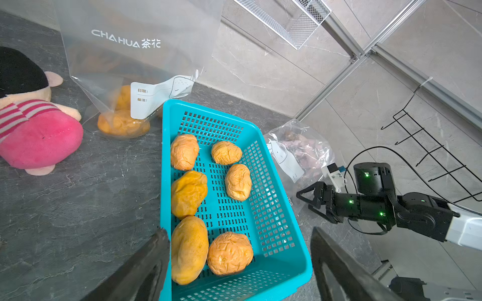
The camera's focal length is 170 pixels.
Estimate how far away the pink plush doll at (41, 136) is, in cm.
26.8
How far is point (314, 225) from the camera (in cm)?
53.8
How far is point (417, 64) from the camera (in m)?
0.672
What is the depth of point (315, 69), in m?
0.821
